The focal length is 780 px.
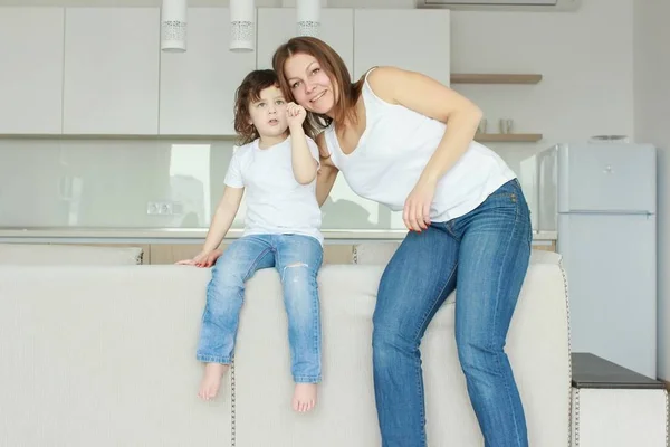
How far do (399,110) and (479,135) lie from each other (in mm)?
3199

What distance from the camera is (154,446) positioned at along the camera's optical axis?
1.69m

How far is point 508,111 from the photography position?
5.14 meters

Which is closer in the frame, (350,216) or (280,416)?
(280,416)

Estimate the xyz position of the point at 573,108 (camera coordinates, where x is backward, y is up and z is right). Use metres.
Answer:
(-5.14, 0.76, 1.58)

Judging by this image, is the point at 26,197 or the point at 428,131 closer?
the point at 428,131

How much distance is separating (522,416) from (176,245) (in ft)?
10.2

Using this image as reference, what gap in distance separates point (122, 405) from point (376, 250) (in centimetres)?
89

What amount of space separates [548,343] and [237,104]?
1102 mm

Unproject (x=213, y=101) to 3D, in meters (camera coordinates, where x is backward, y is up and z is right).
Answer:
(-4.72, 0.74, -0.73)

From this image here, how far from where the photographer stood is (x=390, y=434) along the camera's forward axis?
1.62m

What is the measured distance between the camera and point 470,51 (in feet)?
16.8

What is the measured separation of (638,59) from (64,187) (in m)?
3.84

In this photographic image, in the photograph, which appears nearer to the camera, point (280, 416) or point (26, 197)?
point (280, 416)

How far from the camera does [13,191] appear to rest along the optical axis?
509cm

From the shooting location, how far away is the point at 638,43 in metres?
5.06

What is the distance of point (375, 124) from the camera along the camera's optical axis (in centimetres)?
184

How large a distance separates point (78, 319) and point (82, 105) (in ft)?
10.8

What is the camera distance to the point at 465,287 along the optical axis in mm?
1630

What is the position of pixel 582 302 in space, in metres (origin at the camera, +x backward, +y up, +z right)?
(-4.54, -0.46, 1.44)

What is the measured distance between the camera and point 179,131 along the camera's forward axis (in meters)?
4.71
